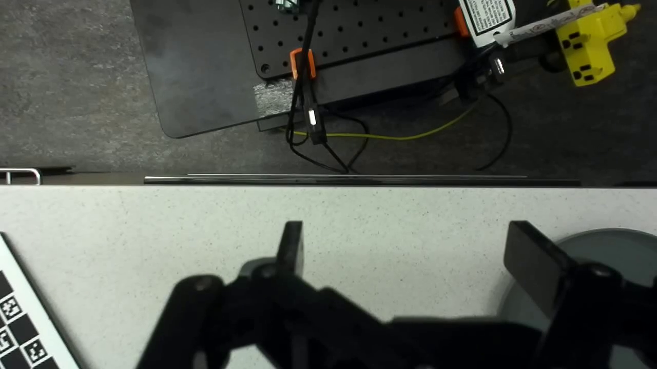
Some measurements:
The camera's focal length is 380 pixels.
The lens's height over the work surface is 45 centimeters.
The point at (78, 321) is 0 centimeters above the work surface.
